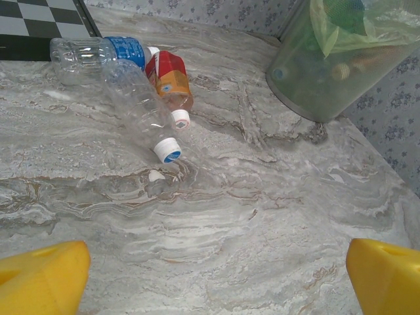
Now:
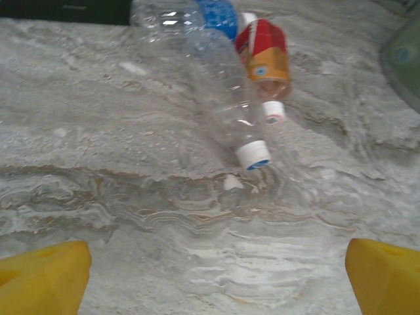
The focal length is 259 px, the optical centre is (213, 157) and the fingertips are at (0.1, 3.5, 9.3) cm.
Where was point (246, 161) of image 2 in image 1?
[162, 155]
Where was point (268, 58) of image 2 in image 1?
[171, 78]
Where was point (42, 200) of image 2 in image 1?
out of view
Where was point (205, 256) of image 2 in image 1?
[139, 233]
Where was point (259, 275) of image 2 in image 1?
[186, 240]
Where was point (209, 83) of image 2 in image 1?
[125, 99]
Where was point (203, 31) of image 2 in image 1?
[116, 61]
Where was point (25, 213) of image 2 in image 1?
out of view
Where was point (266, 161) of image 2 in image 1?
[179, 153]
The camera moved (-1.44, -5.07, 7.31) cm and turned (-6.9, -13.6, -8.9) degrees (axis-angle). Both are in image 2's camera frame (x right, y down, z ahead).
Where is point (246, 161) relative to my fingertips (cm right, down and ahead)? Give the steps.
Match in image 1: (162, 155)
Lens distortion: small
Without the rotation = (162, 155) rotated by (6.9, 13.6, 8.9) degrees = (227, 121)
Disparity in y = 121 - 161 = -40 px
Pixels from centre = 121 - 157 = -36 px
Depth = (focal length · move down - pixels from centre · move ahead) / disparity = (259 · (-5.07) - (-36) · 7.31) / (-40) = (-1313.13 - (-263.16)) / (-40) = -1049.97 / (-40) = 26.2 cm
Right of the camera = (x - centre x) · depth / focal length = (246 - 213) · 26.2 / 259 = 3.3 cm
Down from the camera = (y - centre y) · depth / focal length = (161 - 157) · 26.2 / 259 = 0.4 cm
From the fingertips = (right, down, depth) - fingertips = (3.3, 0.4, 26.2) - (0.1, 3.5, 9.3) = (3.2, -3.1, 16.9) cm
Would the fingertips close on that exact spot? no
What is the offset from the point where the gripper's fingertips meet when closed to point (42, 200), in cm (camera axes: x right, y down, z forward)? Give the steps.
Match in image 1: out of view, so can't triangulate
Estimated depth ≈ 21.8 cm
Right of the camera ≈ -14.6 cm
Down from the camera ≈ 3.6 cm
From the fingertips = (right, down, depth) - fingertips = (-14.6, 3.6, 21.8) - (0.1, 3.5, 9.3) = (-14.7, 0.1, 12.5) cm
Would the fingertips close on that exact spot? no
